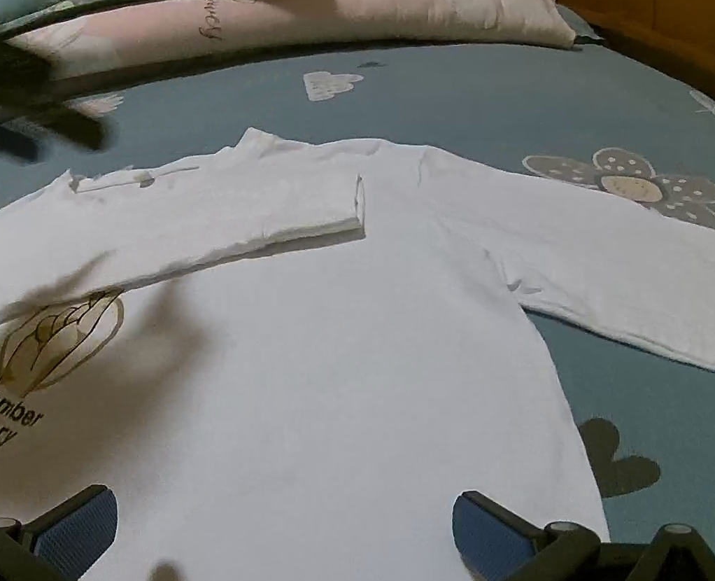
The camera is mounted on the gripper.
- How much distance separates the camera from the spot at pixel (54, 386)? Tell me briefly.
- The depth of the spot at pixel (54, 386) is 21.6 cm.
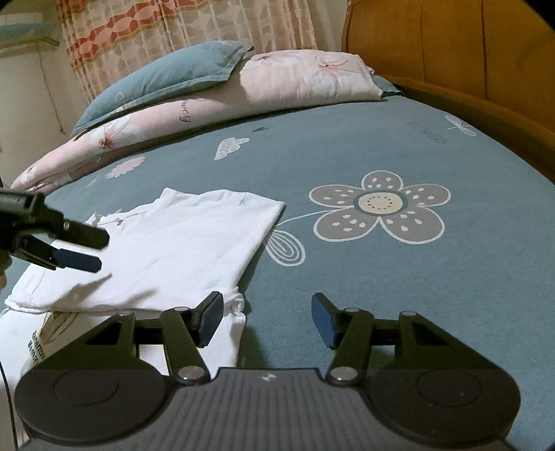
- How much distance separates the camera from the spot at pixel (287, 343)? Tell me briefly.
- The depth of the spot at pixel (287, 343) is 15.8 cm.
